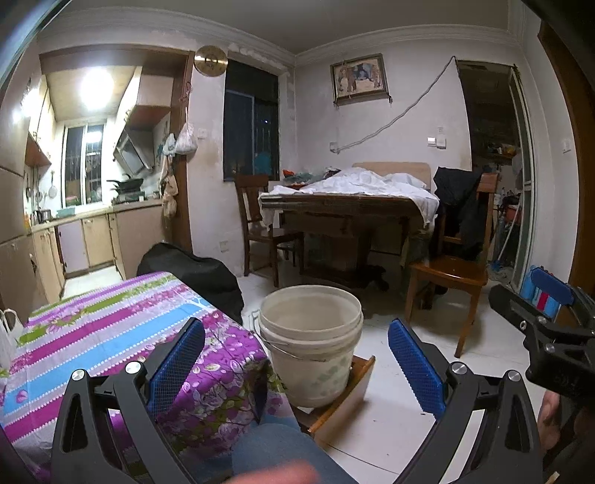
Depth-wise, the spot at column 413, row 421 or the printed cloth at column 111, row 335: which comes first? printed cloth at column 111, row 335
